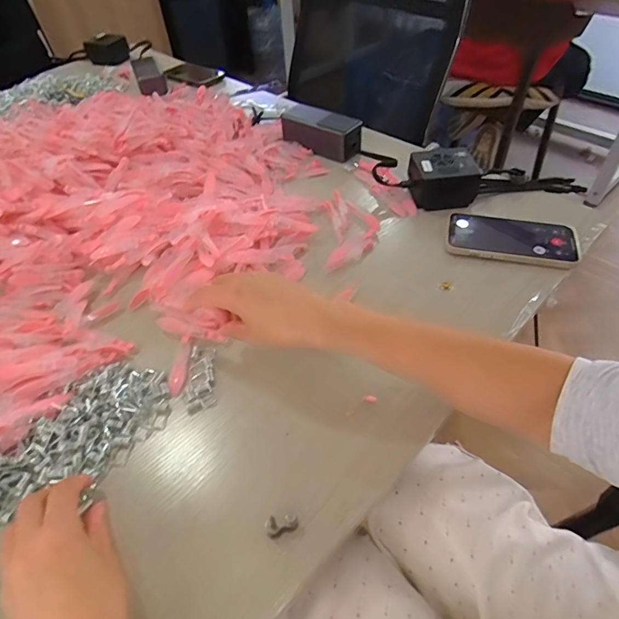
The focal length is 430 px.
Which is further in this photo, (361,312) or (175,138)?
(175,138)

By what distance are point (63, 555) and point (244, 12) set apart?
9.258 ft

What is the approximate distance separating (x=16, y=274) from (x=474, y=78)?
4.824ft

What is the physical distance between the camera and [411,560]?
0.374m

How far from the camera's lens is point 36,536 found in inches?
10.58

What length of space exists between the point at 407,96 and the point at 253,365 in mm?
1740

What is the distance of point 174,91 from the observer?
0.836 meters

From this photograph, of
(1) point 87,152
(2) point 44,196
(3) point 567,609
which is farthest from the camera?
(1) point 87,152

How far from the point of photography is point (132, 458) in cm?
36.2

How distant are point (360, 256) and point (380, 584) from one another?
0.328 metres

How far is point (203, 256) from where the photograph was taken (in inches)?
19.27

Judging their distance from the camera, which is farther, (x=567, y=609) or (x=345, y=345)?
(x=567, y=609)

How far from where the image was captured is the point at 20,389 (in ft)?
1.258

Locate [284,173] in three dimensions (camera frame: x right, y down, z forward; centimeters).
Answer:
(-3.8, -20.3, 63.6)

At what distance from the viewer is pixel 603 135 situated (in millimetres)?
2060

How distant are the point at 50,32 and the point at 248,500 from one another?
99.63 inches

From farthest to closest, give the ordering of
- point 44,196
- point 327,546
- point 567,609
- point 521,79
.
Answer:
point 521,79 > point 44,196 > point 567,609 > point 327,546

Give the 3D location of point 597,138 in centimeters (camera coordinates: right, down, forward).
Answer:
(138.5, -82.1, 205.2)

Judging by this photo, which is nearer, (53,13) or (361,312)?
(361,312)

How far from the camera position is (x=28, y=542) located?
26.8cm

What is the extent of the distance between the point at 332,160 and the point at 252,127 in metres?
0.165

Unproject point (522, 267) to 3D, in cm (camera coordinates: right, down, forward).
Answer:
(24.4, -4.8, 48.8)

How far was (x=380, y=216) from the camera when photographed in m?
0.555
